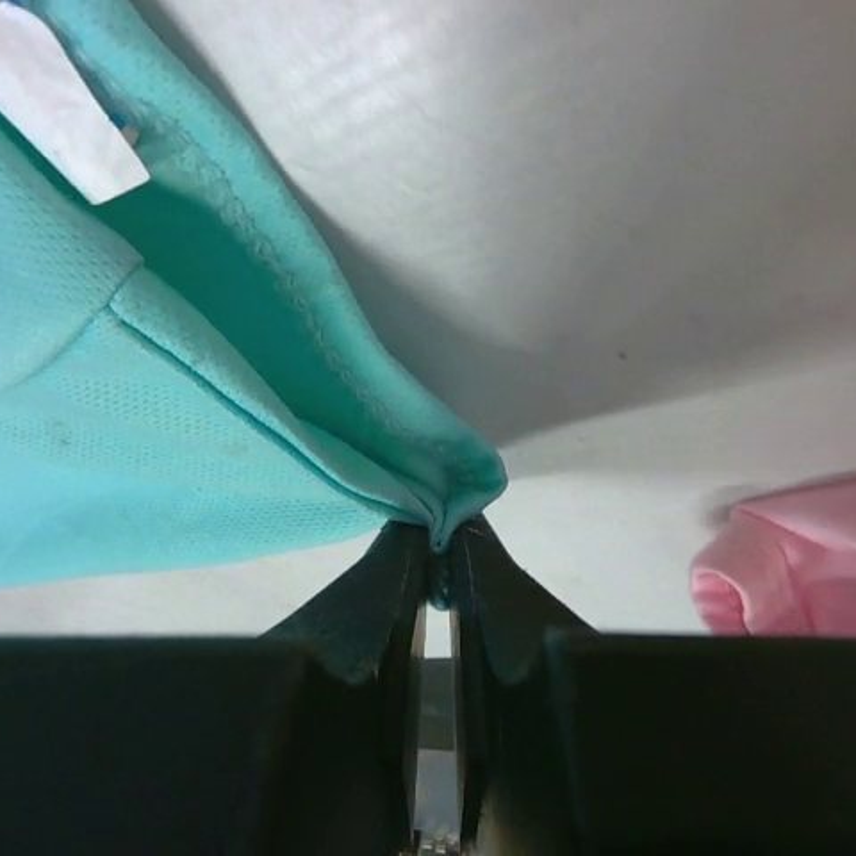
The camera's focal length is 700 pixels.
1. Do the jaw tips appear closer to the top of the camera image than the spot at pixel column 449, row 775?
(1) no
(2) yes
(2)
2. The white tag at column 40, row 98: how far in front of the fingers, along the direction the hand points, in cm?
1.5 centimetres
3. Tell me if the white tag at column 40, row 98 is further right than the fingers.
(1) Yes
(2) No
(2)
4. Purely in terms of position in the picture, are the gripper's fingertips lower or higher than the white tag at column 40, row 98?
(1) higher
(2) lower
(2)
